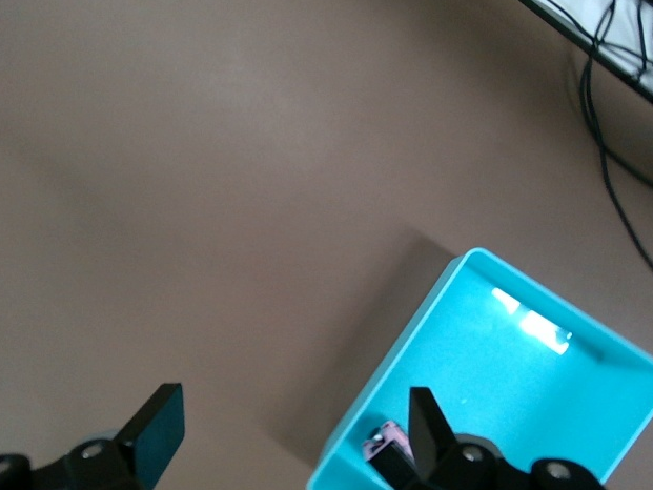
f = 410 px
measured depth of the spot at pixel (542, 412):
49.9 cm
the spot at pixel (180, 288) camera distance:
54.4 cm
lens-to-spot at pixel (321, 44) distance:
53.3 cm
the spot at pixel (180, 288) distance from the spot at pixel (37, 148):
28.5 cm
depth of the spot at pixel (542, 62):
50.8 cm
the spot at pixel (13, 348) observed depth:
56.4 cm
